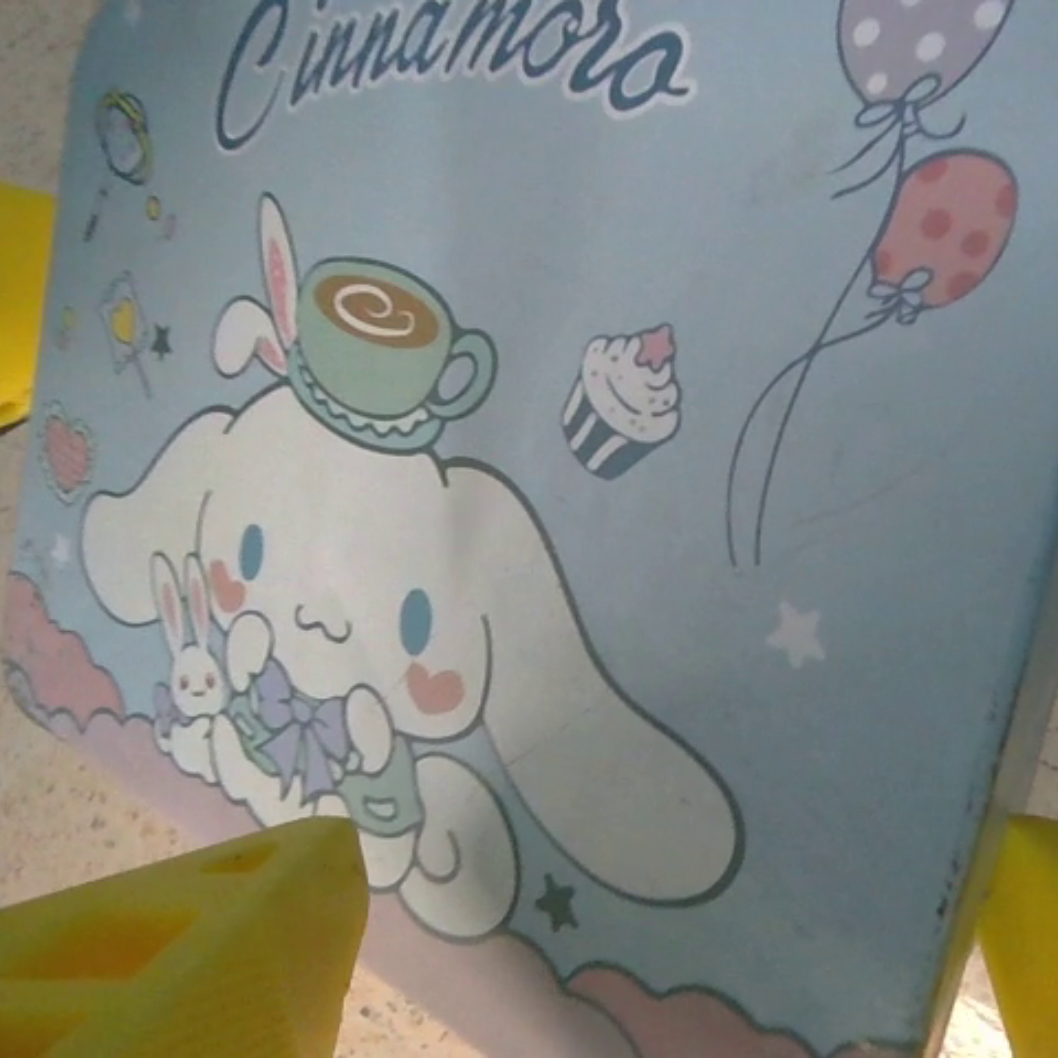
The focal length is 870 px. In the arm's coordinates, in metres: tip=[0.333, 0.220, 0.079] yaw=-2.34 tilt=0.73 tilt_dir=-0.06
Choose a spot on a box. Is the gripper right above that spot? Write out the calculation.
Box: pixel (578, 419)
Spot straight below the gripper: (666, 858)
Error right in the picture ≈ -0.006 m
Error up in the picture ≈ 0.047 m
Picture right, in the arm's axes = (cos(yaw), sin(yaw)) = (cos(-2.34), sin(-2.34)) = (-0.696, -0.718)
Picture up, in the arm's axes = (-sin(yaw), cos(yaw)) = (0.718, -0.696)
Move = error right · picture right + error up · picture up = -0.006 · (-0.696, -0.718) + 0.047 · (0.718, -0.696) = (0.038, -0.028) m
Target = tip + move = (0.333, 0.220) + (0.038, -0.028) = (0.371, 0.192) m
Length of the move = √(0.038² + (-0.028)²) = 0.047 m
Lined up (within 0.02 m)? 0.047 ≥ 0.02, so no
